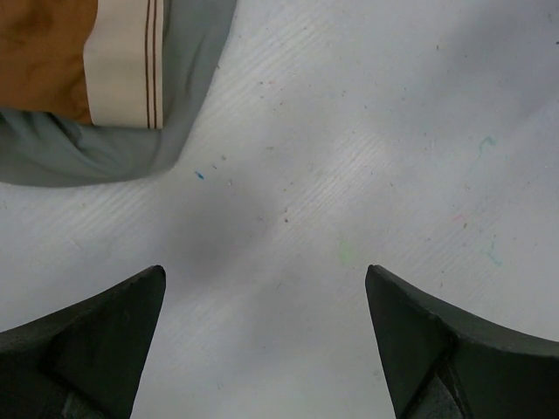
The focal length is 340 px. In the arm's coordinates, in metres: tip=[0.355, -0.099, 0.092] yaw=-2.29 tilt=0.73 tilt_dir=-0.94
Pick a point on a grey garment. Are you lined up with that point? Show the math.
Grey garment: at (47, 150)
Spot straight below the gripper: (246, 233)
Error right in the picture ~ -0.110 m
Error up in the picture ~ 0.051 m
Picture right, in the arm's axes = (cos(yaw), sin(yaw)) = (cos(-2.29), sin(-2.29)) = (-0.659, -0.752)
Picture up, in the arm's axes = (-sin(yaw), cos(yaw)) = (0.752, -0.659)
Move = error right * picture right + error up * picture up = -0.110 * (-0.659, -0.752) + 0.051 * (0.752, -0.659) = (0.111, 0.049) m
Target = tip + move = (0.355, -0.099) + (0.111, 0.049) = (0.466, -0.050) m
Length of the move = sqrt(0.111**2 + 0.049**2) = 0.121 m
Lined up (within 0.02 m)? 0.121 >= 0.02, so no
